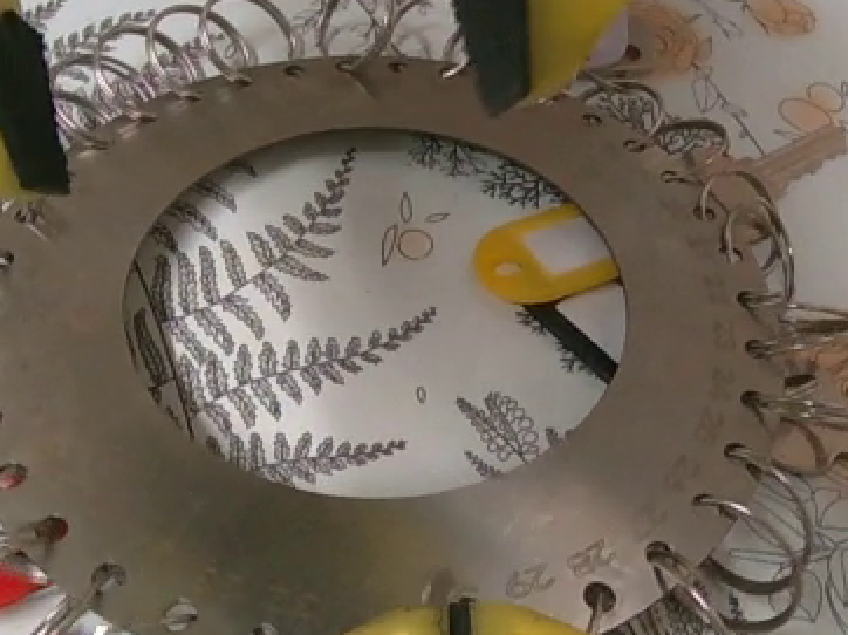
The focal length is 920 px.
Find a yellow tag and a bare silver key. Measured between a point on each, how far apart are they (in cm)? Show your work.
Yellow tag: at (537, 258), depth ≈ 17.9 cm
Bare silver key: at (807, 446), depth ≈ 16.2 cm
Difference in the image plane ≈ 5.8 cm
Depth difference = 17.9 - 16.2 = 1.7 cm
Total distance = √(difference in the image plane² + depth difference²) = √(5.8² + 1.7²) = 6.0 cm
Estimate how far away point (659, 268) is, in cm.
17.5
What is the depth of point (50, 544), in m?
0.132
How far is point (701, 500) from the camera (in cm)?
14.5
